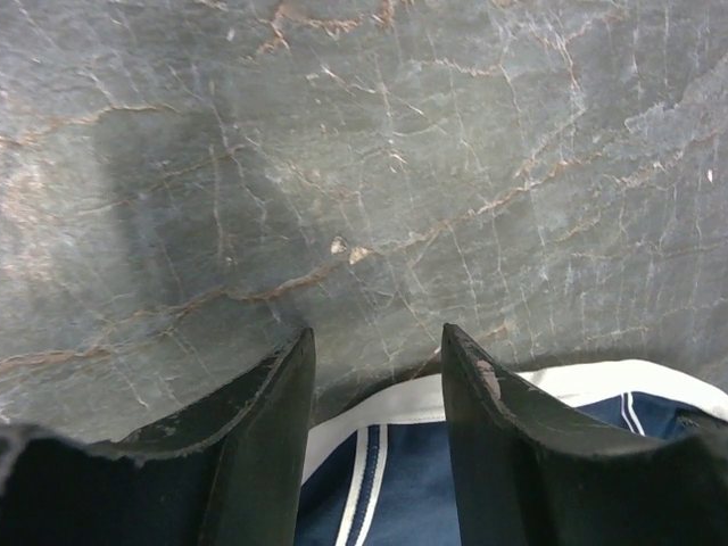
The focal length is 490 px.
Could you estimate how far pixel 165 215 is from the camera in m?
0.126

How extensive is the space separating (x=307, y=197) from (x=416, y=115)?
4.0cm

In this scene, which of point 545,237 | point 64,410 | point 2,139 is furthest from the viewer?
point 545,237

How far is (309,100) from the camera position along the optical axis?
0.431 feet

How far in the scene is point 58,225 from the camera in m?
0.118

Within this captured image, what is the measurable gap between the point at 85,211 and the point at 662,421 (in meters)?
0.241

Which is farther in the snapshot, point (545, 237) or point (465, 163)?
point (545, 237)

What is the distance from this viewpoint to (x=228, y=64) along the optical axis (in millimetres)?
121

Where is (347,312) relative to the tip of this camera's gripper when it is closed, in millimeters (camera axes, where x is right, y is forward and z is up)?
(-9, 7, 7)

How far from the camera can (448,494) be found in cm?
18.1

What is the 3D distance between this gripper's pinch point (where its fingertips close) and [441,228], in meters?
0.041

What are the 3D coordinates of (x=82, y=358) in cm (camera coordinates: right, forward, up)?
(-7.3, 13.0, -2.2)

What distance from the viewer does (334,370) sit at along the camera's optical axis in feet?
0.528

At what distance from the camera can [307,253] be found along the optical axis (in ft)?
0.473

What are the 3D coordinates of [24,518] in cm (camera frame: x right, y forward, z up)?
(-2.3, 3.4, -1.7)

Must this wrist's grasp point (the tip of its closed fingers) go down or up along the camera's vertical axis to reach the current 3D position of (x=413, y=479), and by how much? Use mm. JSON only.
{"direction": "down", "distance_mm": 54}

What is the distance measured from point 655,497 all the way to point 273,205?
0.116 meters

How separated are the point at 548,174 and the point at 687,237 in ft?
0.293

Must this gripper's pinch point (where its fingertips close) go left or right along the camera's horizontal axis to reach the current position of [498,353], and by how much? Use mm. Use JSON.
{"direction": "right", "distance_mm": 48}

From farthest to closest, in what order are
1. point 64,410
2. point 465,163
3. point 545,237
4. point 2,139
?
point 545,237, point 465,163, point 64,410, point 2,139

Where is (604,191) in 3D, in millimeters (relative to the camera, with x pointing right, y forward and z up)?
(91, 182, 31)

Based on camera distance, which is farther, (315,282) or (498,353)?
(498,353)

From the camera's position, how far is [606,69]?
165 millimetres

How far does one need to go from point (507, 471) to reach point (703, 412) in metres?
0.206

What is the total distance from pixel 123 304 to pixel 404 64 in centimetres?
10.0

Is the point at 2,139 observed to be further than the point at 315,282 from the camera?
No

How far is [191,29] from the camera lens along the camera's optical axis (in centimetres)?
11.6
